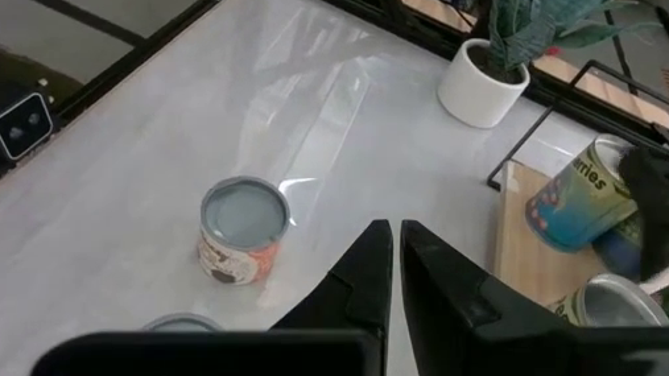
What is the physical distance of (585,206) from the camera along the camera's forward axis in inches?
14.12

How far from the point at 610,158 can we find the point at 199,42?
0.447 metres

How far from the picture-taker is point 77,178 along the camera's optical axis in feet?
1.187

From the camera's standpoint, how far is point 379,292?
6.9cm

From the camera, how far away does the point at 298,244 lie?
0.381 meters

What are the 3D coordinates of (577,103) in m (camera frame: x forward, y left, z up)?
(0.659, -0.391, 0.136)

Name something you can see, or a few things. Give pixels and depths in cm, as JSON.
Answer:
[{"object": "pot", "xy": [484, 81], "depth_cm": 50.5}, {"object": "orange-and-white can", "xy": [246, 228], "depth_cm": 31.6}]

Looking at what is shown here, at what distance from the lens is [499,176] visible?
504 millimetres

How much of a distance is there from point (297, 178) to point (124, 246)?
0.160 metres

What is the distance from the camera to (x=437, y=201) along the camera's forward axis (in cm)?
45.9

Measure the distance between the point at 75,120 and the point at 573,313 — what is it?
0.424m

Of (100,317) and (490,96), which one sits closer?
(100,317)

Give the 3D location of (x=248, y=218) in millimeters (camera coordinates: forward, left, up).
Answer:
(322, 62, -22)

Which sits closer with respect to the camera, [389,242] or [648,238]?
[389,242]

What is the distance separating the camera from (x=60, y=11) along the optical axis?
4.512 feet

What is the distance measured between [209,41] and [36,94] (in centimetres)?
21.4

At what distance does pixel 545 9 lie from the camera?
1.504ft

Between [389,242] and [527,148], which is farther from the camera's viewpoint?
[527,148]
